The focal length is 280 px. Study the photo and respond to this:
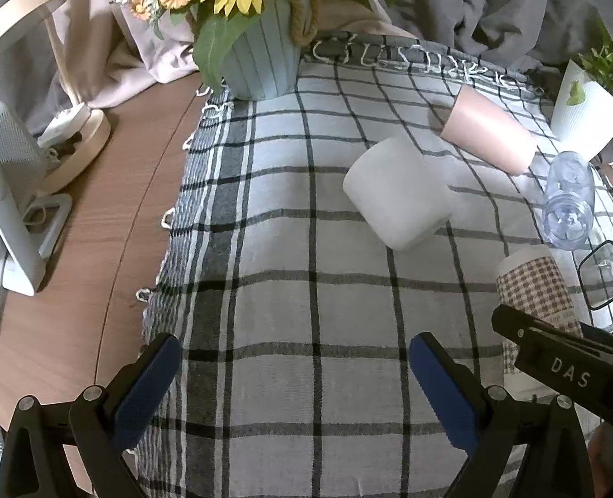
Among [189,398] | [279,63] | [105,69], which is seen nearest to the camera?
[189,398]

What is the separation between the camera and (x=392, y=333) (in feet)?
0.587

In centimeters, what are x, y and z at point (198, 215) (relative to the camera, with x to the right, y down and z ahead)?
(-9.3, -3.0, 22.7)

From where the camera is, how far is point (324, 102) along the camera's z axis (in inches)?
12.47

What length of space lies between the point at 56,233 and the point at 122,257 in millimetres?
126

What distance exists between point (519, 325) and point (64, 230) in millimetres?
436

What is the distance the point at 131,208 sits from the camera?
24.8cm

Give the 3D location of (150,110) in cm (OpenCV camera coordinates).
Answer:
(-24.4, -22.1, 35.1)

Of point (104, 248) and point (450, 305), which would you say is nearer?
point (450, 305)

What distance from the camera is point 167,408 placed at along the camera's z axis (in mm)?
153

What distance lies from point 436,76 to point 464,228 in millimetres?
319

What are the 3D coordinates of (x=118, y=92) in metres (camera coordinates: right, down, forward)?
(-0.351, -0.301, 0.376)

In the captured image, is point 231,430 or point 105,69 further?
point 105,69

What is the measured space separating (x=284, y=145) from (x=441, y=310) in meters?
0.213

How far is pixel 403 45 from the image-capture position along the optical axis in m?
0.354

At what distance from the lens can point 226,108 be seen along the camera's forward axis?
0.318 metres

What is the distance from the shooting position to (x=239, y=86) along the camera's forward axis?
309mm

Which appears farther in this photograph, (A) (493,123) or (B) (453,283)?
(A) (493,123)

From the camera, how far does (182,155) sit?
0.922 feet

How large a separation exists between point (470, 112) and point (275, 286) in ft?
0.839

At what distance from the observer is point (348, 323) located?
18.4 cm

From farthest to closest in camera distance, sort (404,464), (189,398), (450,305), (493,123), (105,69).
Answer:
(105,69) → (493,123) → (450,305) → (189,398) → (404,464)
